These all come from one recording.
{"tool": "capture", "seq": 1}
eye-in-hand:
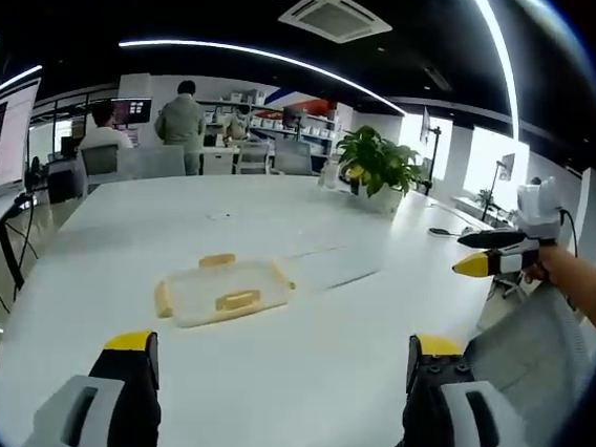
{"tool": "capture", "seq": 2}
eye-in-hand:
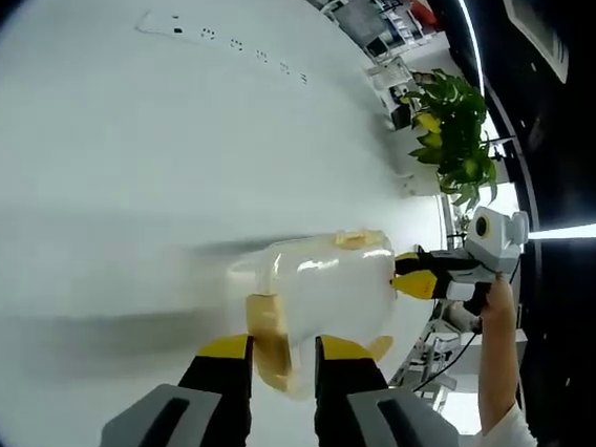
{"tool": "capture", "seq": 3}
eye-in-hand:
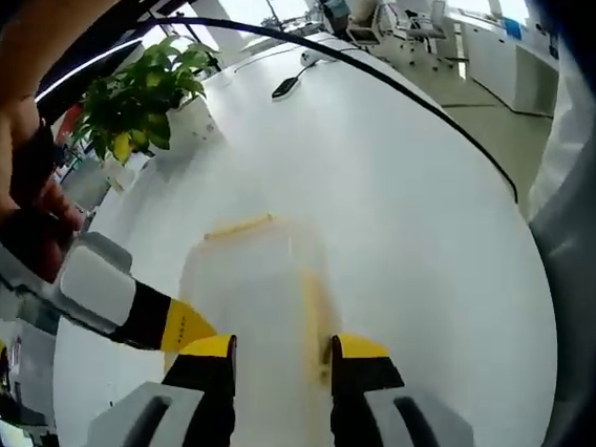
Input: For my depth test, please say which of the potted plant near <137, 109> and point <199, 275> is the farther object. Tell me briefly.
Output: The potted plant near <137, 109>, I'd say.
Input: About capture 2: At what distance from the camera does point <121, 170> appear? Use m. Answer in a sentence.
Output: Its depth is about 0.12 metres.
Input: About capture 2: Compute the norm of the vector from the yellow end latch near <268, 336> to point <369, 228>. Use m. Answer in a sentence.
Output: It's about 0.28 metres.
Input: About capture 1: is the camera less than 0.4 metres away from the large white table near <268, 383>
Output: Yes.
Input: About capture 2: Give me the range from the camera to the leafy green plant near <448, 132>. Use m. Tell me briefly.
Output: Estimated at 0.39 metres.
